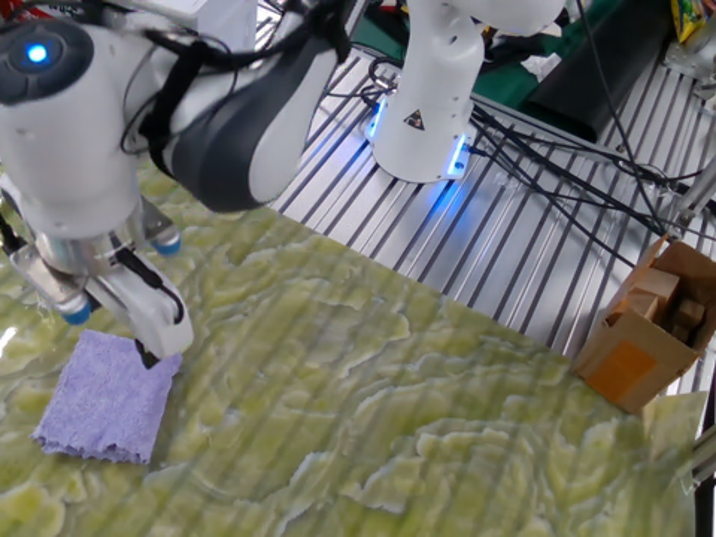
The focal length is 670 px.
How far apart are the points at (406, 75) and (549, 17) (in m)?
0.233
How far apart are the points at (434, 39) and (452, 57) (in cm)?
3.6
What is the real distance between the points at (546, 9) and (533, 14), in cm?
1.7
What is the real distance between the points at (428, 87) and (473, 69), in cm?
6.8
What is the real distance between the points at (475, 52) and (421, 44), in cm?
7.9
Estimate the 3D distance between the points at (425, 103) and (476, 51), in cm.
10.3
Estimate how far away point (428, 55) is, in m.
0.959
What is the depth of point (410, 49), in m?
0.991
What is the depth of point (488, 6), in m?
0.851
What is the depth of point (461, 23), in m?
0.962
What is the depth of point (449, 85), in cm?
98.4
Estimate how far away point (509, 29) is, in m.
0.872
